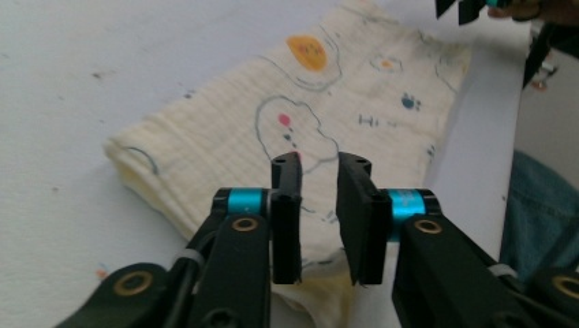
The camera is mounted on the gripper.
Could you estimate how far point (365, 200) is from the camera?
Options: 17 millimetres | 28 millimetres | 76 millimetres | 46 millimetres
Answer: 76 millimetres
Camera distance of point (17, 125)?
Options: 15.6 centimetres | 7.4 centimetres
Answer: 15.6 centimetres
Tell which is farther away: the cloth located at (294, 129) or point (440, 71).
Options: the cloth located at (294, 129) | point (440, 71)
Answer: point (440, 71)
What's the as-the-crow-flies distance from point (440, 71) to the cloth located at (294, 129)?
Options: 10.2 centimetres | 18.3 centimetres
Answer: 18.3 centimetres
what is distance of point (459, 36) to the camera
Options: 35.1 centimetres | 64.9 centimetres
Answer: 35.1 centimetres
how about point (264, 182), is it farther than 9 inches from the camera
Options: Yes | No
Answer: No
